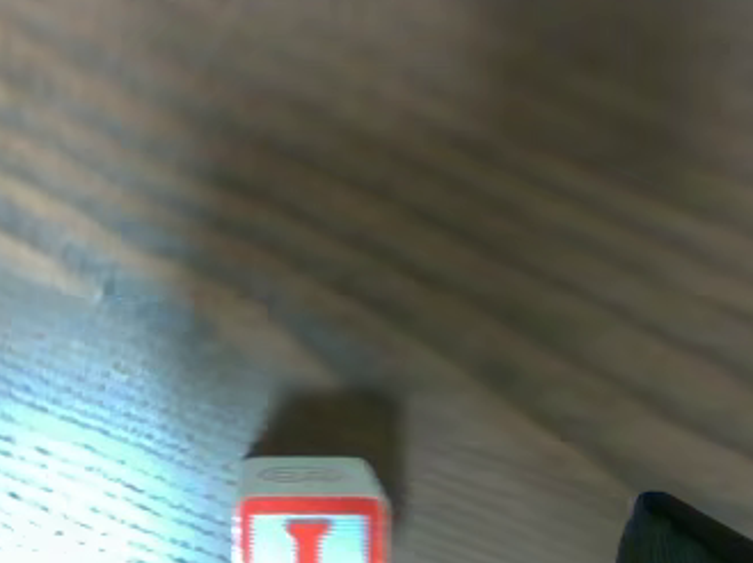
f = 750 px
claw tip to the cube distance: 6 cm
